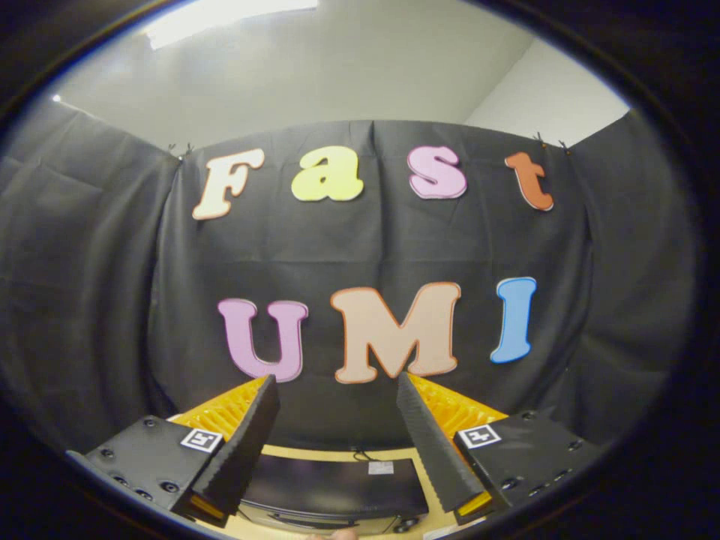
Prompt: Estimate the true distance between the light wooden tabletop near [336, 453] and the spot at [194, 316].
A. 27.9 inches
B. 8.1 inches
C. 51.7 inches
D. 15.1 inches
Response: A

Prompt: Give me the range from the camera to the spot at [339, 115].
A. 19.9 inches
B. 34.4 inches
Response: B

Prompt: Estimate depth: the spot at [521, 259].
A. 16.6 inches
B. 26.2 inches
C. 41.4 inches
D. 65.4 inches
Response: B

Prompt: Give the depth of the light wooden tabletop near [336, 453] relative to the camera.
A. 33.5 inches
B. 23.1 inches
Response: B

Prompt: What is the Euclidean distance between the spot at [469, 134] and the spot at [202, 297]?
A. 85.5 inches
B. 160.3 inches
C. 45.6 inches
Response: C

